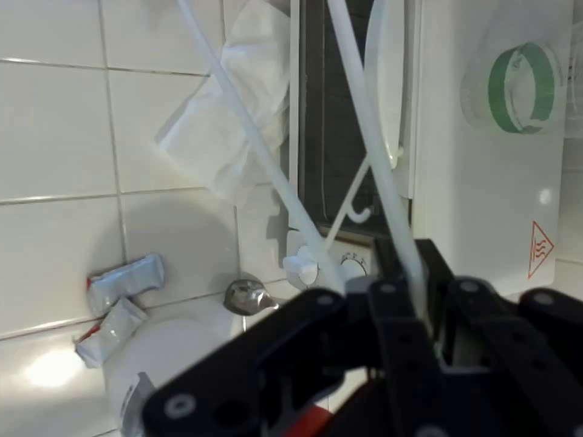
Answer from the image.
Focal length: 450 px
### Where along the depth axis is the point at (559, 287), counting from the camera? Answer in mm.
533 millimetres

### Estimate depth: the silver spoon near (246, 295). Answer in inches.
18.3 inches

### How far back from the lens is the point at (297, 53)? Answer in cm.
45.7 centimetres

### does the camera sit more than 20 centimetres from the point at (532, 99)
Yes

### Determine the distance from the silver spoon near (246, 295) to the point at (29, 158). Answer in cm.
22.7 centimetres

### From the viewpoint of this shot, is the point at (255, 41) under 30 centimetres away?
No

